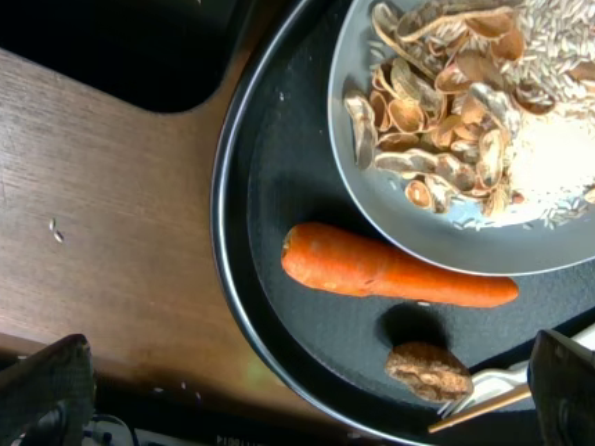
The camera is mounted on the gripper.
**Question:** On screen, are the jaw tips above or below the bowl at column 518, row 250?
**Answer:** In the image, the jaw tips are below the bowl at column 518, row 250.

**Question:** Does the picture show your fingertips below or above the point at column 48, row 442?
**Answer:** In the picture, the fingertips are above the point at column 48, row 442.

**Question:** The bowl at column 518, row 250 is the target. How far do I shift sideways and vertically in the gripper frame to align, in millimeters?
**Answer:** The gripper should go 105 millimeters right and 54 millimeters down.

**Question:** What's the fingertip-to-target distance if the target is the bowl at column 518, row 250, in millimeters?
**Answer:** Around 173 millimeters to the bowl at column 518, row 250.

